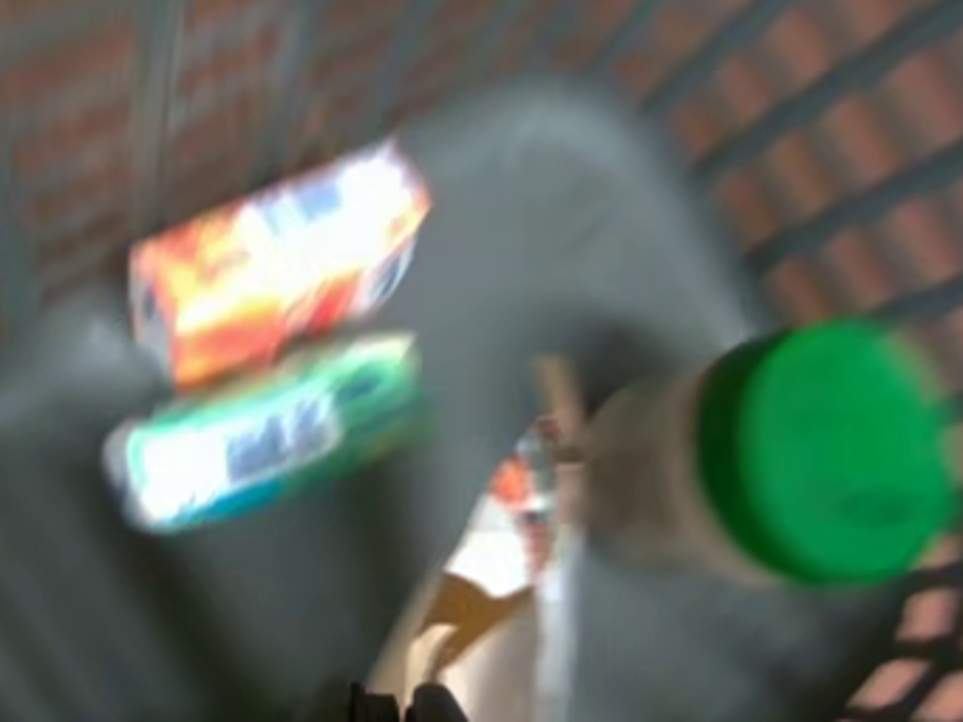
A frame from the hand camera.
Placing a thin print of this photo face up on a lightbox and looking down, which side would the lid appear on: right or left?
a: left b: right
b
If the lid were slid straight up to the top edge of the photo, would it still be in the right half?
a: yes b: no
a
